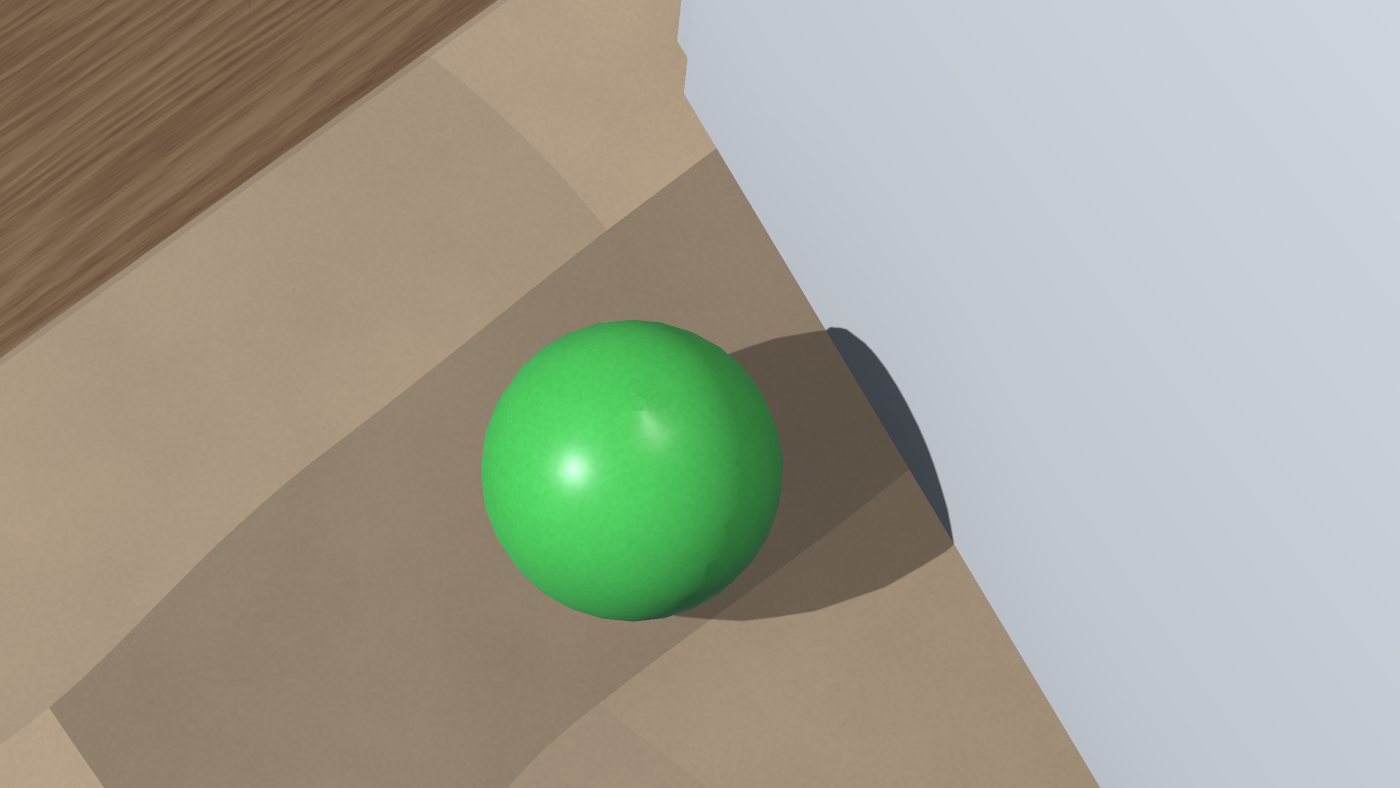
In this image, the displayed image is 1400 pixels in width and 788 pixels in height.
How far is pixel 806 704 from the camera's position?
0.604 metres

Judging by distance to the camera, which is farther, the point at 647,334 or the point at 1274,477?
the point at 647,334

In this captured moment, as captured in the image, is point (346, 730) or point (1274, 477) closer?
point (1274, 477)

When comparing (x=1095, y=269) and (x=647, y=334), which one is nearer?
(x=1095, y=269)

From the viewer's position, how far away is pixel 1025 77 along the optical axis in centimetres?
51.2

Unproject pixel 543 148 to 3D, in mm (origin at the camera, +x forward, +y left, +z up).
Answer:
(642, 24, 38)

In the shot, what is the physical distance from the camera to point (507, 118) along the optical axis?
2.112 feet

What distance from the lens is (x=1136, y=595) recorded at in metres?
0.553

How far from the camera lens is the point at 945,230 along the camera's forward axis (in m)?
0.562

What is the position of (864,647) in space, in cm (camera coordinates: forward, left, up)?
(60.8, -2.4, -3.7)

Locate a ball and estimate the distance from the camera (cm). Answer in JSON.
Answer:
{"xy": [632, 470], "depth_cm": 57.4}

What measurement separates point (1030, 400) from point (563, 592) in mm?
74

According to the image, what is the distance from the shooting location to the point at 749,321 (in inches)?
24.84

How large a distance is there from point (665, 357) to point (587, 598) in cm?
3.6

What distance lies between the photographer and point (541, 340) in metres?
0.627

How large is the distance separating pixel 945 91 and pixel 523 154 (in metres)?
0.117

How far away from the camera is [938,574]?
614 mm

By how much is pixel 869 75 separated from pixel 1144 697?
0.092 metres
